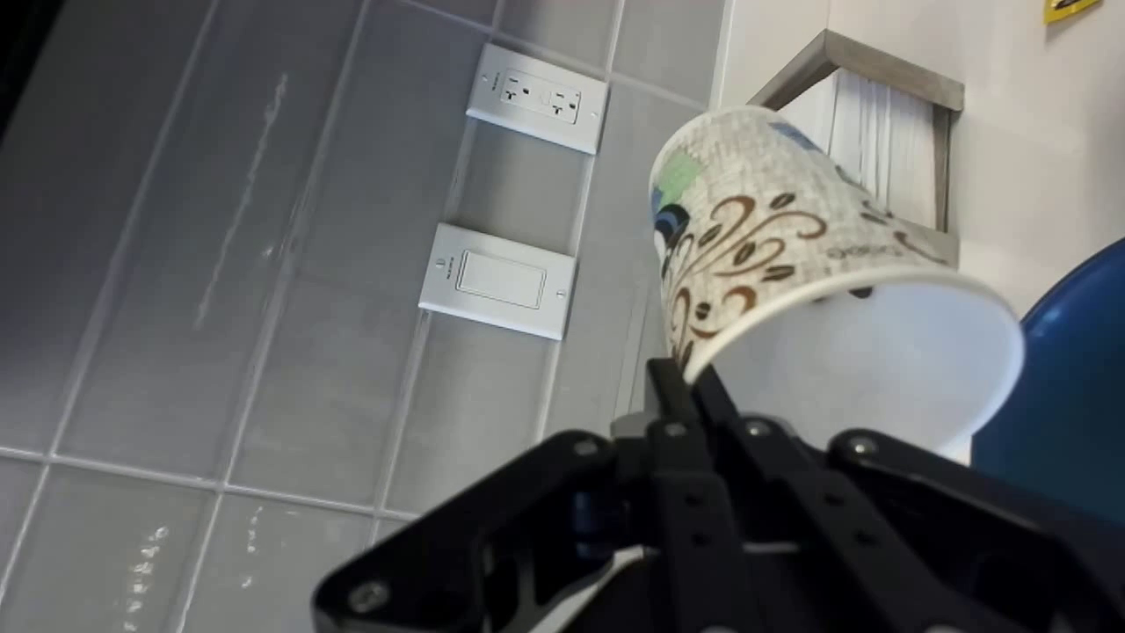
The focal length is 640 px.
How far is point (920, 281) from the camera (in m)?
0.14
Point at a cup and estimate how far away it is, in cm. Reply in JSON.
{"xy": [853, 337], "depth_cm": 19.0}
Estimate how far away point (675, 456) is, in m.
0.12
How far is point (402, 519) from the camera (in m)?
0.47
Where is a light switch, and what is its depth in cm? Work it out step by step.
Location: (502, 280)
Edges: (461, 269), (542, 289)
Size in the image = √((542 - 461)² + (289 - 269)²) = 83 px
Actual size ≈ 6.7 cm
Depth = focal length · actual size / size in the image = 640 · 6.7 / 83 = 51.7 cm
